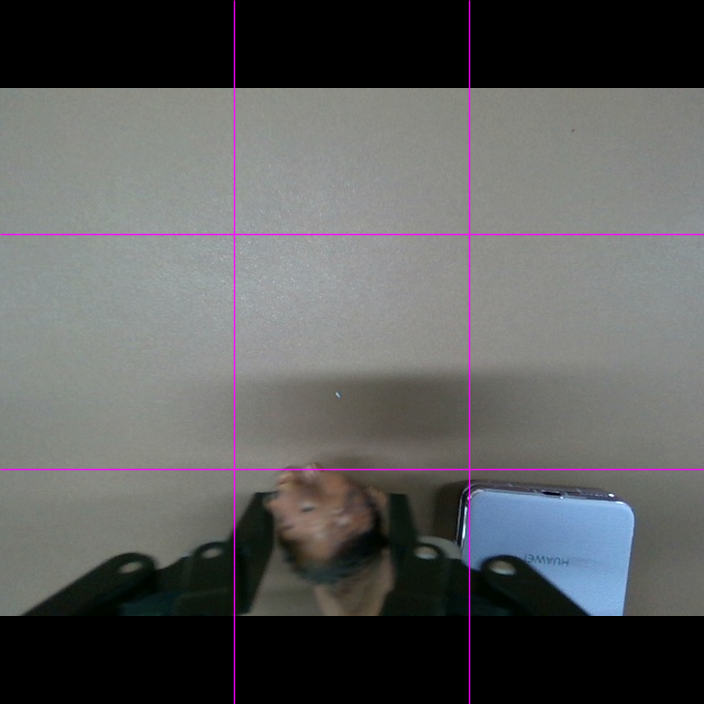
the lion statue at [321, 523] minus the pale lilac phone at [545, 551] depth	-5.6cm
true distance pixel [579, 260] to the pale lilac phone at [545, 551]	13.4cm
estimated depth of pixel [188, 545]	20.0cm
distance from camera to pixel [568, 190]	19.2cm
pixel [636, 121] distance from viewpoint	19.0cm
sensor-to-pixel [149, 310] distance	19.2cm
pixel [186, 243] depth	19.1cm
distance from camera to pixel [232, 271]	19.2cm
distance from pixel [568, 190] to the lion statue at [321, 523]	17.6cm
